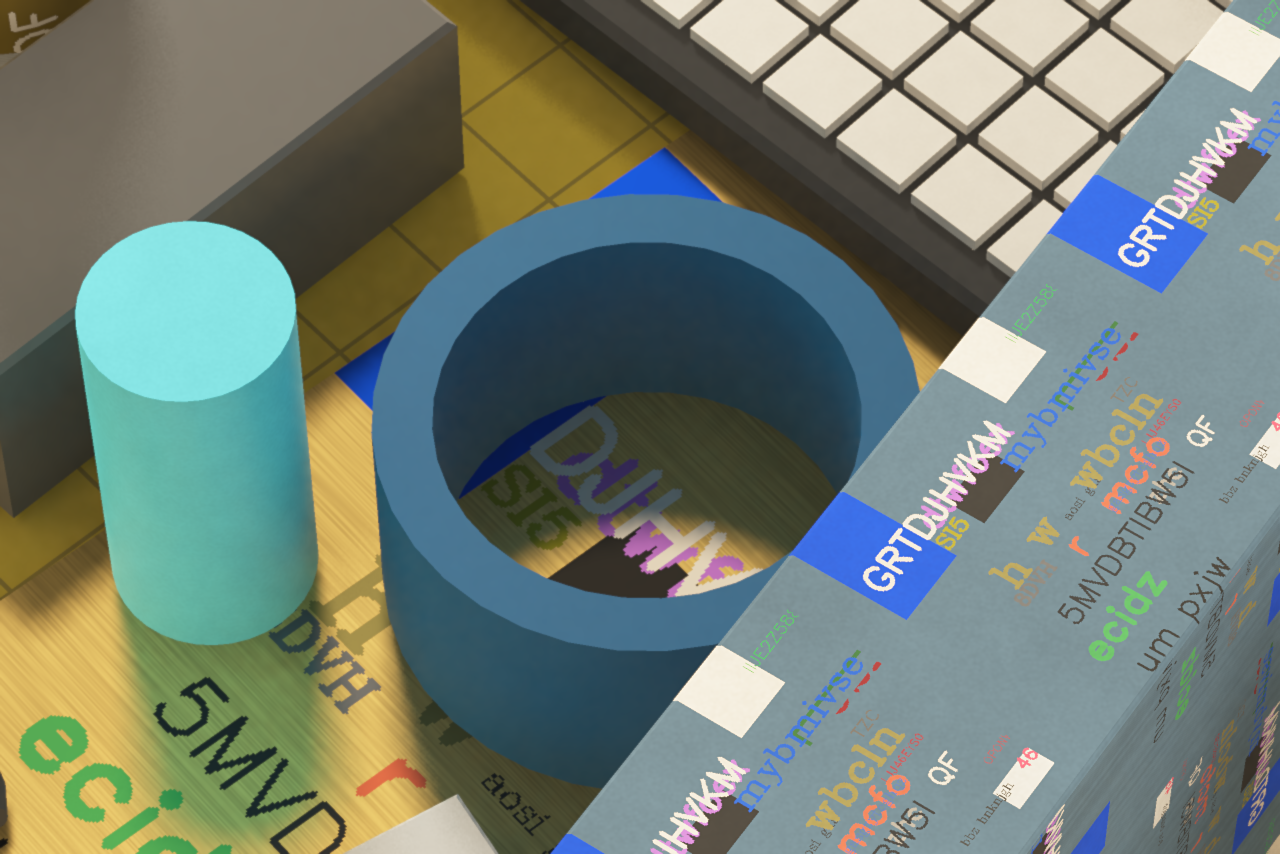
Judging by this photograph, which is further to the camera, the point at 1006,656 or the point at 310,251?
the point at 310,251

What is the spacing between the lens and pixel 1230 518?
850mm

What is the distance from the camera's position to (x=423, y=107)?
43.64 inches

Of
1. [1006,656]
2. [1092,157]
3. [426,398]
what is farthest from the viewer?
[1092,157]

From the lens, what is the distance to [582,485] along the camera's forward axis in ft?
3.584

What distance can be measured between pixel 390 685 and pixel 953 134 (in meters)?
0.154

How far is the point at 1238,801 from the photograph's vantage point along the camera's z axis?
3.020ft

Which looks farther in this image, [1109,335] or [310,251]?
[310,251]

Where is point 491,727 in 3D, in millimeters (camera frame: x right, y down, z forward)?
(-27, 54, 1054)

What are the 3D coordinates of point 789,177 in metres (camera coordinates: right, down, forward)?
(0.028, -0.047, 1.118)

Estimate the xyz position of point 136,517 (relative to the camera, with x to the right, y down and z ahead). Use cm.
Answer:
(-8.9, 1.6, 104.5)

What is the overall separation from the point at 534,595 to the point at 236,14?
0.142 meters

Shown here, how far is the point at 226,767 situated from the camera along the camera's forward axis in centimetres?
105.9

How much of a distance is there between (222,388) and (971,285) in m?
0.162

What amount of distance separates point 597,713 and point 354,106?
5.12 inches

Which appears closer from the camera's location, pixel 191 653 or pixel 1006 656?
pixel 1006 656

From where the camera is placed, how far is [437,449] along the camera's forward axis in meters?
1.060

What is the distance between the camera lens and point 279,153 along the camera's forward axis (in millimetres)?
1081

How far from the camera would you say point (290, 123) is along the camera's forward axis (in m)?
1.084

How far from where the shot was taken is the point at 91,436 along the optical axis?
1093mm

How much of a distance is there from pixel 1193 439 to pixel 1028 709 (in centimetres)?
5.2

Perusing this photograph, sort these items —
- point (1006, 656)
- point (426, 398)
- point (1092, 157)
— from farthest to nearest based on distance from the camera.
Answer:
point (1092, 157) > point (426, 398) > point (1006, 656)

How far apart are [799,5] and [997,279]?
7.3 cm
